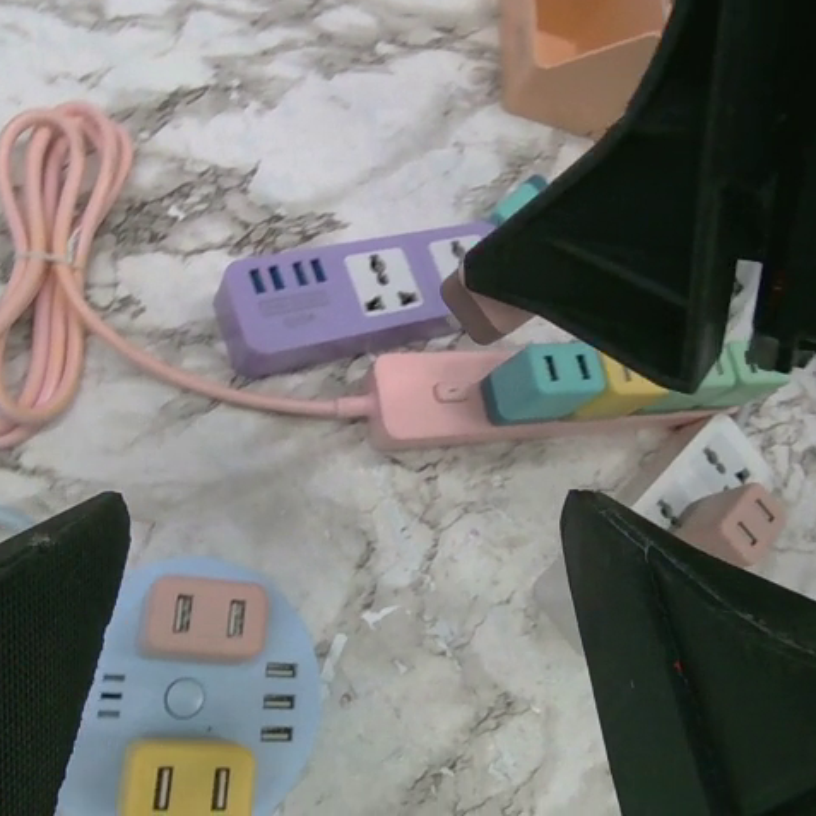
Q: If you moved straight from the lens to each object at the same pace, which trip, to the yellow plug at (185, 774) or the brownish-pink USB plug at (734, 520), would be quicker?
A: the yellow plug
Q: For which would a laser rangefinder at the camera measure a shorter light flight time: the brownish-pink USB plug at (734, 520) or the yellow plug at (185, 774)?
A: the yellow plug
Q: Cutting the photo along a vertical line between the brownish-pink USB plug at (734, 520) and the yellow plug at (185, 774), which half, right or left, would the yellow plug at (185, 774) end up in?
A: left
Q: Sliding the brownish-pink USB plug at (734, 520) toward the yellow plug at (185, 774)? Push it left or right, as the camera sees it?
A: left
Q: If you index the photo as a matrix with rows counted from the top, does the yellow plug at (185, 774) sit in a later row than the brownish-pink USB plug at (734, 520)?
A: yes
